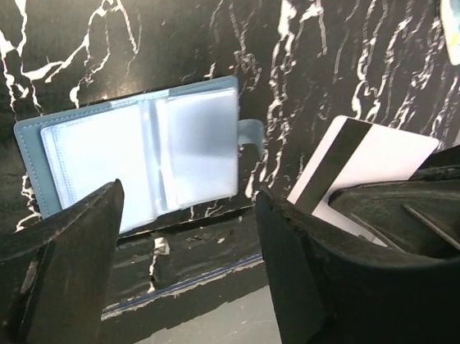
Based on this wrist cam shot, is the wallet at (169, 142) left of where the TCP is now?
Yes.

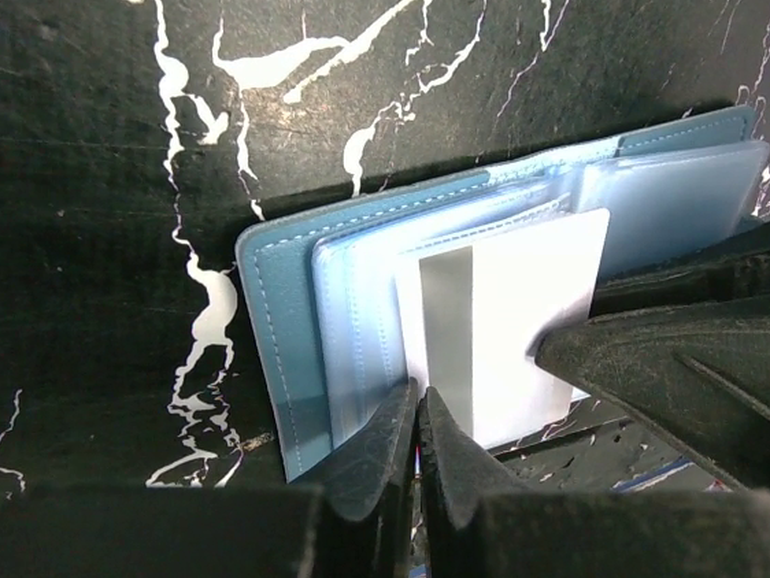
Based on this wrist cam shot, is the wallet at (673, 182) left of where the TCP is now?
No.

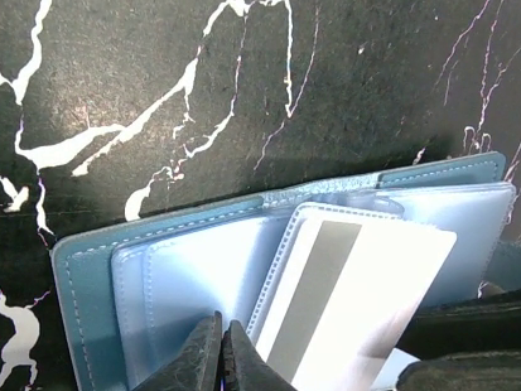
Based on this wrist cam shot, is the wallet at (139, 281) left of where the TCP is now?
Yes.

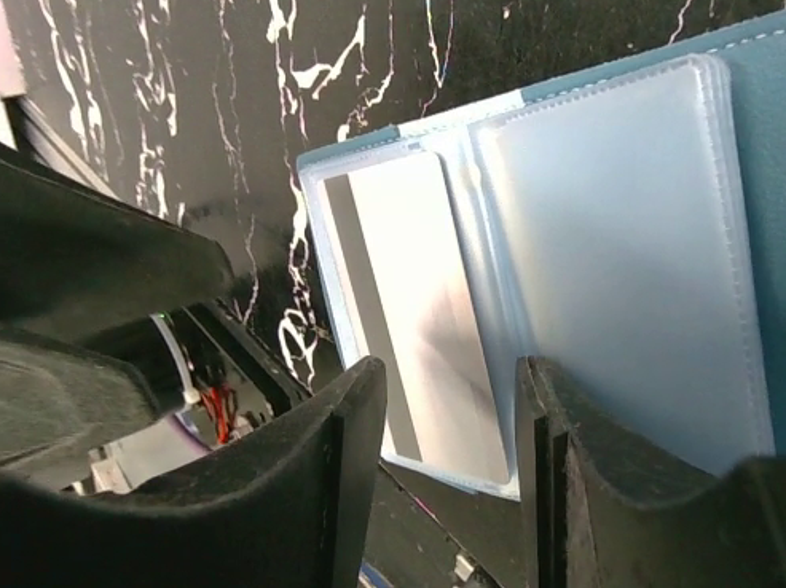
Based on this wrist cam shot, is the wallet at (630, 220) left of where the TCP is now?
No.

